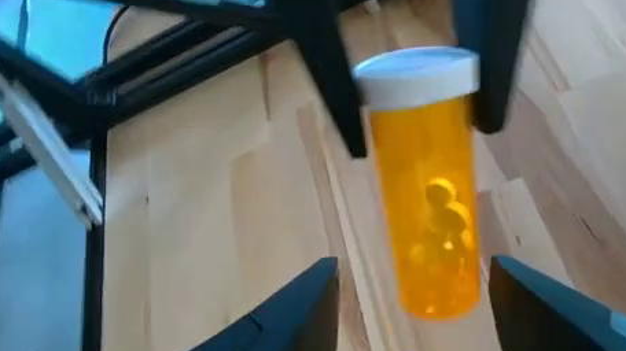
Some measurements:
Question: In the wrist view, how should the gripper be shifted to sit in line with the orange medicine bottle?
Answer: Left: 0.3 cm, up: 4.6 cm.

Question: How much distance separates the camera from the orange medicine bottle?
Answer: Around 8.7 cm.

